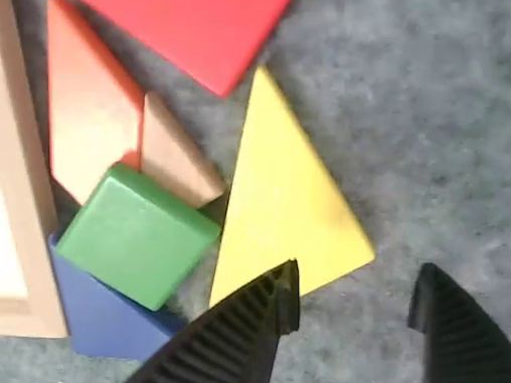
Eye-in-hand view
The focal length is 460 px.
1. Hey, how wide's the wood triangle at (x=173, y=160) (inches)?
0.7
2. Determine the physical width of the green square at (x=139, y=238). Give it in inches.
1.5
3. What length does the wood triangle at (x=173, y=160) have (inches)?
1.2
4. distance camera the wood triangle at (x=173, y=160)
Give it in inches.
5.6
